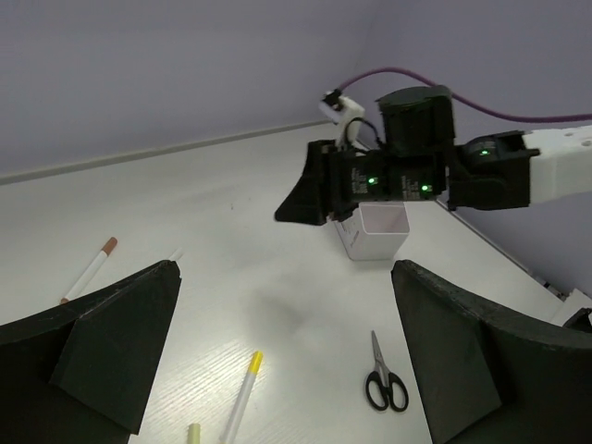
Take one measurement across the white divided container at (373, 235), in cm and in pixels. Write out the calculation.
Physical size ≈ 12.4 cm
Edge pixels: (339, 233), (409, 230)
Apparent size = √((409 − 339)² + (233 − 230)²) = 70 px
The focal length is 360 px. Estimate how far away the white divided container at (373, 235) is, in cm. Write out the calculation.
Distance from the camera = focal length × physical size ÷ apparent size = 360 × 12.4 ÷ 70 = 63.8 cm
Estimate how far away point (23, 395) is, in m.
0.067
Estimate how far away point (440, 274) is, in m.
0.679
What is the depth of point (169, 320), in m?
0.141
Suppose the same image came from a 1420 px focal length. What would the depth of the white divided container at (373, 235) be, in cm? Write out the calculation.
Distance from the camera = focal length × physical size ÷ apparent size = 1420 × 12.4 ÷ 70 = 251.5 cm
